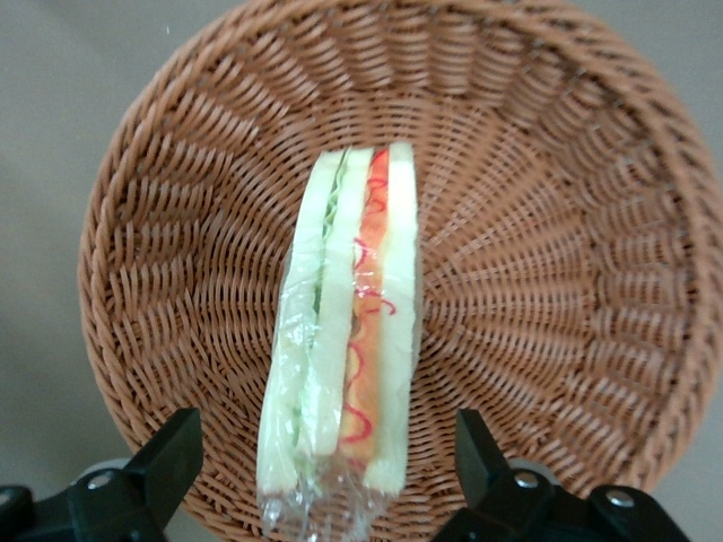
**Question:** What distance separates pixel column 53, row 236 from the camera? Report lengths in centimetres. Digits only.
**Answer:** 26.0

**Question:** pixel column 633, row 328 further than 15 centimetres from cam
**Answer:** Yes.

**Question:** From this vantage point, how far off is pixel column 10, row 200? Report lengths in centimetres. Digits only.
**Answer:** 25.8

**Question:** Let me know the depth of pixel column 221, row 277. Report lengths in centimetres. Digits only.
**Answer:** 24.6

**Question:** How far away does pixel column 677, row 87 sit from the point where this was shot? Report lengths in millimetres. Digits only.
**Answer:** 224

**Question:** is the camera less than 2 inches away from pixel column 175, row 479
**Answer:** No.

